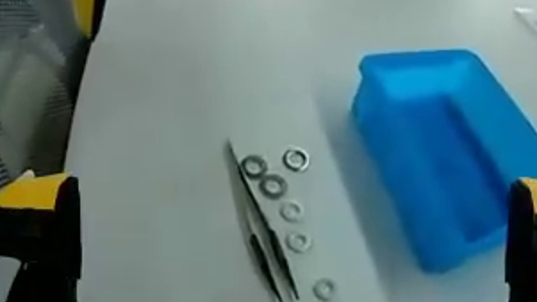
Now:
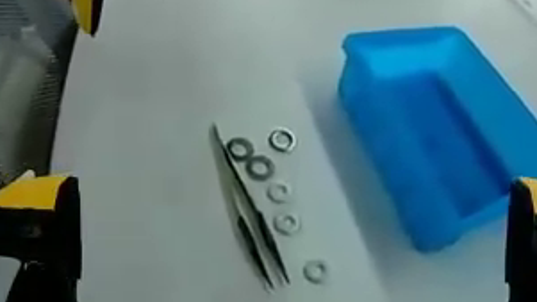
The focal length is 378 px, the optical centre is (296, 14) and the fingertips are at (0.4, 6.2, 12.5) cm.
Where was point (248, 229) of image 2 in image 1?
[260, 246]
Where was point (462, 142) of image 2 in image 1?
[472, 164]
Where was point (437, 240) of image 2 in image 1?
[444, 262]
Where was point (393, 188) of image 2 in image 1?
[403, 210]
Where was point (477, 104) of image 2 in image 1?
[487, 127]
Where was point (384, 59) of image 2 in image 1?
[398, 81]
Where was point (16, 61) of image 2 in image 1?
[25, 60]
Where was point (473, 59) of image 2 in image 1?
[485, 82]
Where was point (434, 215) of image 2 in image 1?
[441, 237]
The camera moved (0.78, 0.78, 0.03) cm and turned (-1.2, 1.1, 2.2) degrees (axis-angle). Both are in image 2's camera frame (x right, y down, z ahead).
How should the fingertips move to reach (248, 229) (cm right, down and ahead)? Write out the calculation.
Same point in image 1: (260, 246)
Lens distortion: too large to triangulate
Estimated depth ≈ 19.6 cm
Right of the camera ≈ -2.8 cm
Down from the camera ≈ 12.7 cm
From the fingertips = (right, down, depth) − fingertips = (-2.8, 12.7, 19.6) − (0.4, 6.2, 12.5) = (-3.2, 6.5, 7.1) cm
Between the fingers? no
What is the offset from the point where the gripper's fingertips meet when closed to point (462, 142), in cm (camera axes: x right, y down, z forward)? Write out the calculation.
Same point in image 1: (472, 164)
Lens distortion: too large to triangulate
Estimated depth ≈ 27.4 cm
Right of the camera ≈ 13.5 cm
Down from the camera ≈ 10.4 cm
From the fingertips = (right, down, depth) − fingertips = (13.5, 10.4, 27.4) − (0.4, 6.2, 12.5) = (13.1, 4.2, 14.9) cm
Between the fingers? no
